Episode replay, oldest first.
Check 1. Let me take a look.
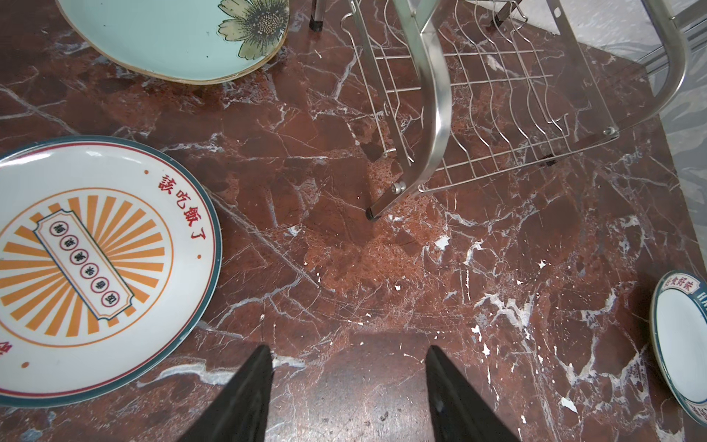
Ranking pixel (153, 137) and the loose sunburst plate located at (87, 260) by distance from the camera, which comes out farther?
pixel (153, 137)
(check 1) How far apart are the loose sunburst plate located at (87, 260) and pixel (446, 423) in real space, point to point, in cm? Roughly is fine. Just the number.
26
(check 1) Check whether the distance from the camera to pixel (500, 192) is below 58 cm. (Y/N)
Y
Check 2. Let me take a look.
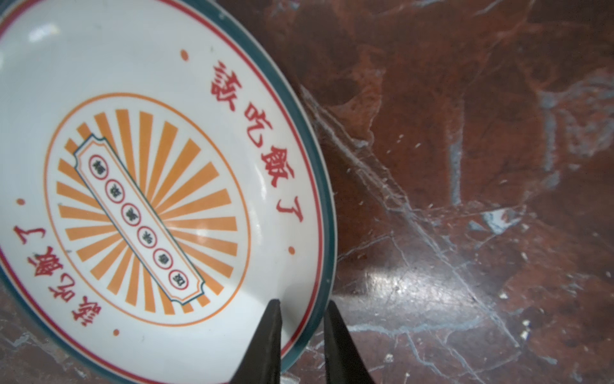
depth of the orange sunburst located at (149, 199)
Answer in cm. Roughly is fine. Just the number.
10
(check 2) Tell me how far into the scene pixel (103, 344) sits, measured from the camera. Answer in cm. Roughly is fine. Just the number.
12
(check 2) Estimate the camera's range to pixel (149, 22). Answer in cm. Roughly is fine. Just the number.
7
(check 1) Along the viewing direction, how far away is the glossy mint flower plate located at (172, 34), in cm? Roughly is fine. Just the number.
24
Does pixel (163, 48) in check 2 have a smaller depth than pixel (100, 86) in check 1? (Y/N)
Y
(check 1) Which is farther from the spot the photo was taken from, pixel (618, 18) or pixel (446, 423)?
pixel (618, 18)
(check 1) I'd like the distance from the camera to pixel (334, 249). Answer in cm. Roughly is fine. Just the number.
26
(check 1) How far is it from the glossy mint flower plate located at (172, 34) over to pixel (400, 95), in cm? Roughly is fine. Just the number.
25
